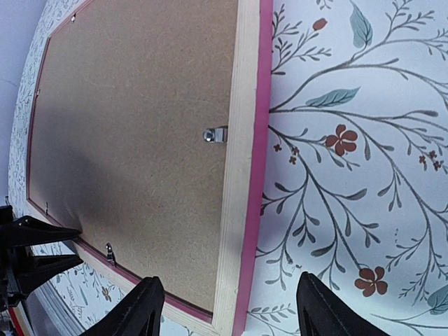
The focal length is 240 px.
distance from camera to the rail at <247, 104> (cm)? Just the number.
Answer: 11.9
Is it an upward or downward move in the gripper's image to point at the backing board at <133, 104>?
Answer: up
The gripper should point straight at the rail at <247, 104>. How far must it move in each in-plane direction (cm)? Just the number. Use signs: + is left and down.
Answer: -1.0, -6.5
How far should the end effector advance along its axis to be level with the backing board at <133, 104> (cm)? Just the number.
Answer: 11.3
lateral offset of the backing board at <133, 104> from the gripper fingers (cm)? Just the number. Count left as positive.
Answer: 7.2
